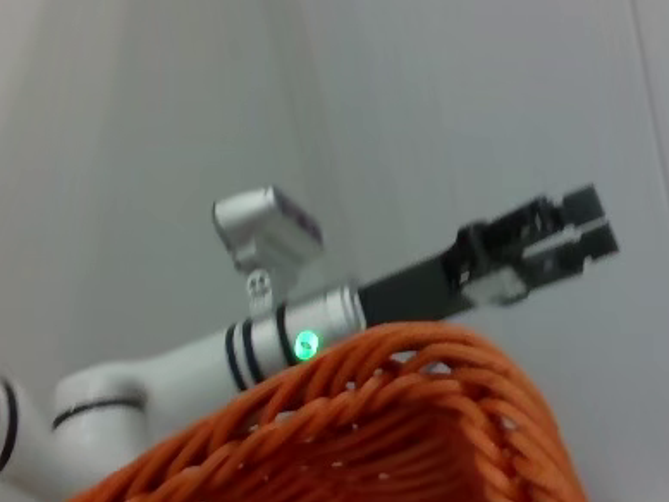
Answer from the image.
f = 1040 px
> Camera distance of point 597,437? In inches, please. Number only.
39
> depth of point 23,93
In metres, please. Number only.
1.23
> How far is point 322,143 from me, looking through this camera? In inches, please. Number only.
57
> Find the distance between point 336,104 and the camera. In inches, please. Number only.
54
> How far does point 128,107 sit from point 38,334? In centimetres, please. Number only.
30
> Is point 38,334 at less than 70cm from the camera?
No.
